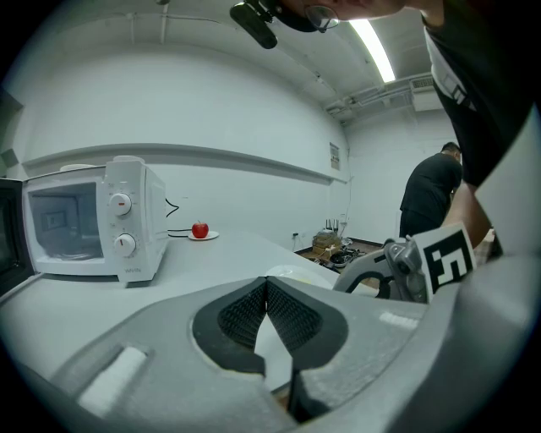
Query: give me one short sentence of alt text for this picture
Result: a gripper's view of a white table with a microwave and a red apple on a plate, with people off to the right.
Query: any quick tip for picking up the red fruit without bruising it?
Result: grip it gently around the sides
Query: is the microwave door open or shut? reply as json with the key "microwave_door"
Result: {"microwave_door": "open"}
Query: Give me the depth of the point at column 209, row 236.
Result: I'd estimate 589 mm.
